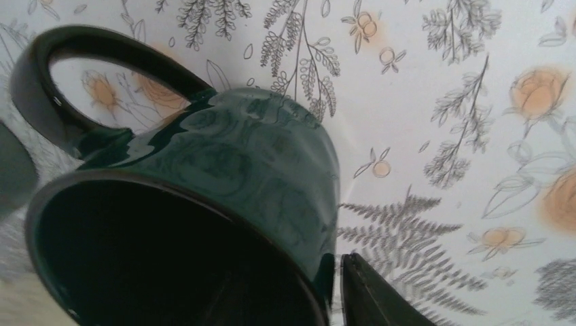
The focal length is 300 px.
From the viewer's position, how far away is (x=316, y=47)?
122 mm

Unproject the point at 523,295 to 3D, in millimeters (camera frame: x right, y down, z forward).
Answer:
(127, 72, 158)

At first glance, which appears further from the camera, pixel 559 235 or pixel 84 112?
pixel 84 112

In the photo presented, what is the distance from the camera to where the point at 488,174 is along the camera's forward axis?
0.429ft

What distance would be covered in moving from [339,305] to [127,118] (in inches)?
6.91

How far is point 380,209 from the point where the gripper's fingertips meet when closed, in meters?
0.074

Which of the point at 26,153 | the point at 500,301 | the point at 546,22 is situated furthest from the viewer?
the point at 26,153

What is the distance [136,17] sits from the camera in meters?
0.132

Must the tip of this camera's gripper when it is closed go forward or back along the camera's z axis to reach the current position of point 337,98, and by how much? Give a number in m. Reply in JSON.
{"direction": "forward", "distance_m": 0.034}

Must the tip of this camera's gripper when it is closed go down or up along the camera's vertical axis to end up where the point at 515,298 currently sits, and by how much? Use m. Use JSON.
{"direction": "down", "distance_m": 0.041}

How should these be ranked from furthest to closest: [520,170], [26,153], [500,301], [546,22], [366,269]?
[26,153]
[500,301]
[520,170]
[546,22]
[366,269]

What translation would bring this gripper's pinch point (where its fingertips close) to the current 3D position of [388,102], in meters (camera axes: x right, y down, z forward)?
(0.041, -0.060, 0.030)

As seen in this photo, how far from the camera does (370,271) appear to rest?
2.97 inches

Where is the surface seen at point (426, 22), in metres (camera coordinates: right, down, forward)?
(0.051, -0.052, 0.108)

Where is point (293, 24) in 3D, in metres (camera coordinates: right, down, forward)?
(0.002, -0.056, 0.119)

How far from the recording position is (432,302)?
176 mm

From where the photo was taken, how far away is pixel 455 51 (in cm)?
11.1

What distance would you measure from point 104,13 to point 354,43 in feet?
0.377

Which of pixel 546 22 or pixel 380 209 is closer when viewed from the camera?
pixel 546 22

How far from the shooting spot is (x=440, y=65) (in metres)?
0.114

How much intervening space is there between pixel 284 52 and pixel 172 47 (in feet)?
0.175

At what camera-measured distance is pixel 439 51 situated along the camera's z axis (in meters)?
0.112

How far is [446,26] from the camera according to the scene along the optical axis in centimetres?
10.8

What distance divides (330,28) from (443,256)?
13.1 centimetres

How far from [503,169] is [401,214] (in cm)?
4.9

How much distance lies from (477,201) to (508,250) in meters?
0.035

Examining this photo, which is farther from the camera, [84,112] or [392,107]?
[84,112]
